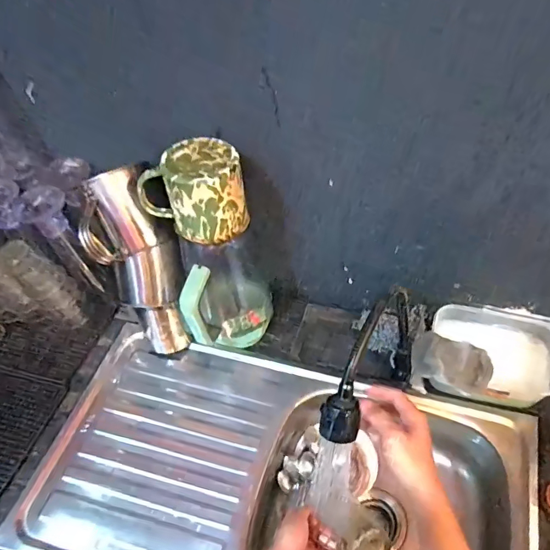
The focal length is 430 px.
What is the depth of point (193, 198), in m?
0.531
